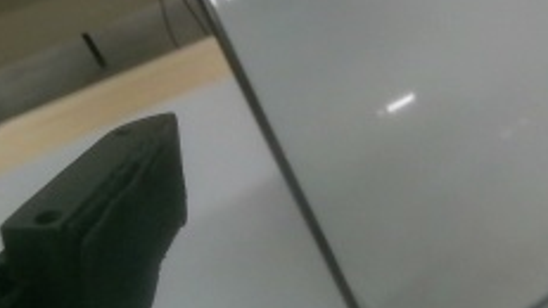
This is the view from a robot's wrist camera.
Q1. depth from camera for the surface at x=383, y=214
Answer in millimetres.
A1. 195 mm

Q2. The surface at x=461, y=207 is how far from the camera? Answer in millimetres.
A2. 199 mm

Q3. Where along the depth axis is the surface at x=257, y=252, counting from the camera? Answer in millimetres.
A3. 289 mm

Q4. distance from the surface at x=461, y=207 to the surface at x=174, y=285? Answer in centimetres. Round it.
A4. 16 cm

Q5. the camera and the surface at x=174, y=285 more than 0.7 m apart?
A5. no

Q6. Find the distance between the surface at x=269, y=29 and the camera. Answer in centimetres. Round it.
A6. 19 cm

